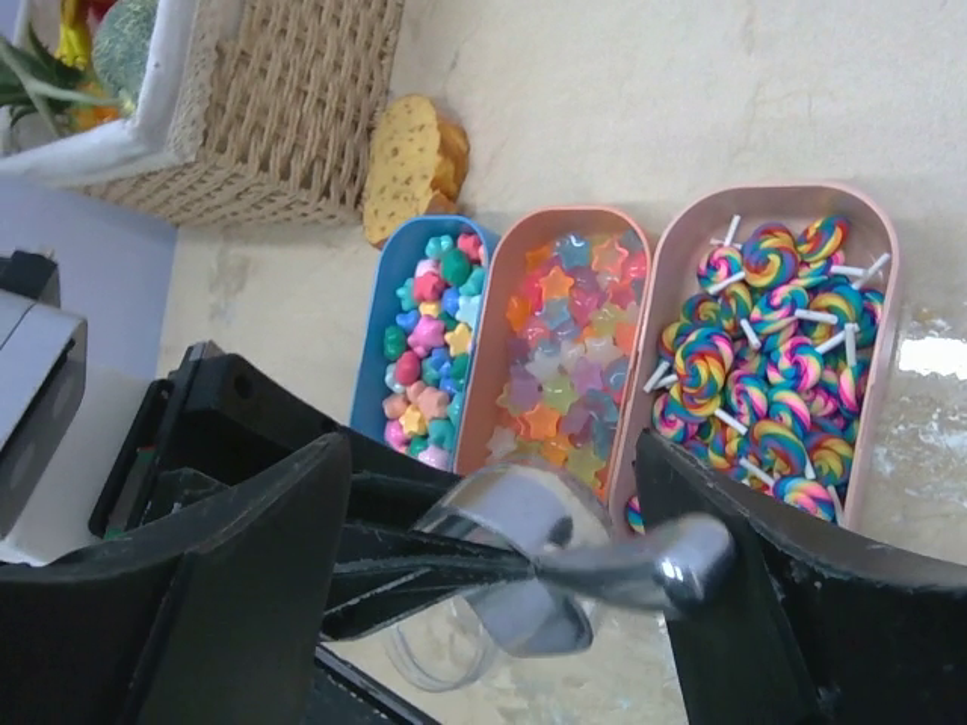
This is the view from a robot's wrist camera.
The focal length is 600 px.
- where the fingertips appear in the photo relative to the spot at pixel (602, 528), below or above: above
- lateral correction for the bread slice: left
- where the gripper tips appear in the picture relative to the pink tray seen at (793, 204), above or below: below
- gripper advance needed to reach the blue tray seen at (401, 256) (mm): 248
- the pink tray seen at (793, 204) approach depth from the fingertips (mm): 147
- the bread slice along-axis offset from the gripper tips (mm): 313
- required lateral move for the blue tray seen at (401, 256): left
